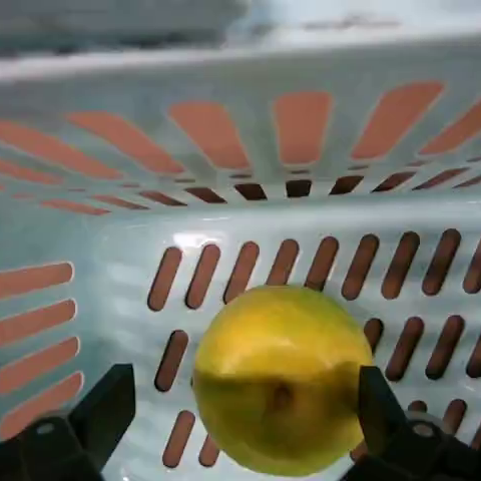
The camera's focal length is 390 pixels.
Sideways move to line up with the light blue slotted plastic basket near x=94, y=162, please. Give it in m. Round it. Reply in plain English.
Roughly 0.04 meters to the left for the light blue slotted plastic basket.

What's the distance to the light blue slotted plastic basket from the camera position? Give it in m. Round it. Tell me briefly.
I'd estimate 0.10 meters.

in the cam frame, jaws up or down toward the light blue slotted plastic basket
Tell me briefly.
Nudge it up.

